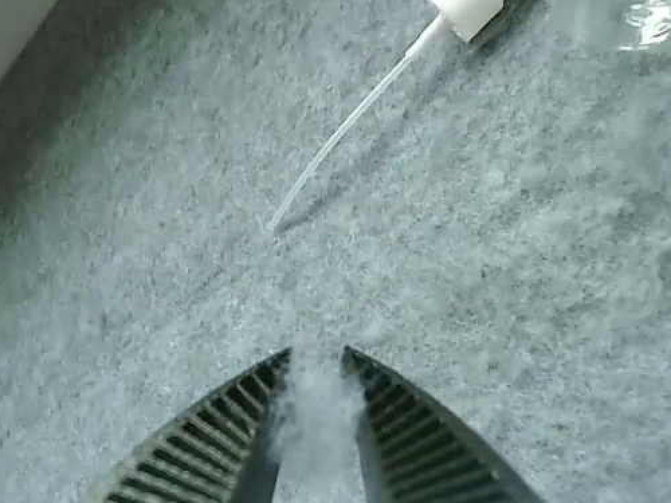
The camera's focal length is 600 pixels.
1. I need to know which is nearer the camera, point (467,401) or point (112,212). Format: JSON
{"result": "point (467,401)"}
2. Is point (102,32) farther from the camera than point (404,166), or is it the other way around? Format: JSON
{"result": "point (102,32)"}
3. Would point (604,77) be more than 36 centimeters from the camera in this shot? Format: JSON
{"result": false}
